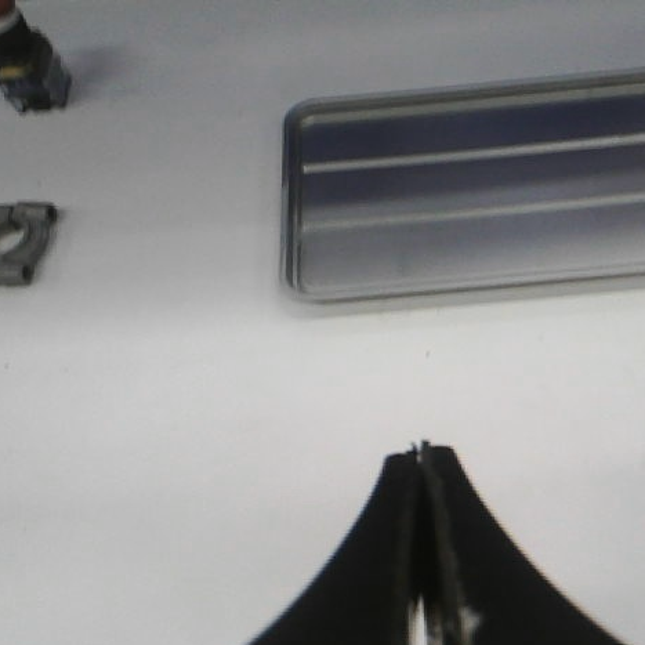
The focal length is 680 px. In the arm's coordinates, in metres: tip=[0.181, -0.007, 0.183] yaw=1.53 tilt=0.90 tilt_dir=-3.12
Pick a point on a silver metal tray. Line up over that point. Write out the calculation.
Silver metal tray: pixel (568, 178)
Spot straight below the gripper: (466, 628)
Offset right in the picture ≈ 0.070 m
Offset up in the picture ≈ 0.226 m
Picture right, in the arm's axes = (cos(yaw), sin(yaw)) = (cos(1.53), sin(1.53)) = (0.041, 0.999)
Picture up, in the arm's axes = (-sin(yaw), cos(yaw)) = (-0.999, 0.041)
Move = offset right × picture right + offset up × picture up = 0.070 × (0.041, 0.999) + 0.226 × (-0.999, 0.041) = (-0.223, 0.079) m
Goal = tip + move = (0.181, -0.007) + (-0.223, 0.079) = (-0.042, 0.072) m
Distance to move = √((-0.223)² + 0.079²) = 0.237 m
Lined up already (within 0.02 m)? 0.237 ≥ 0.02, so no
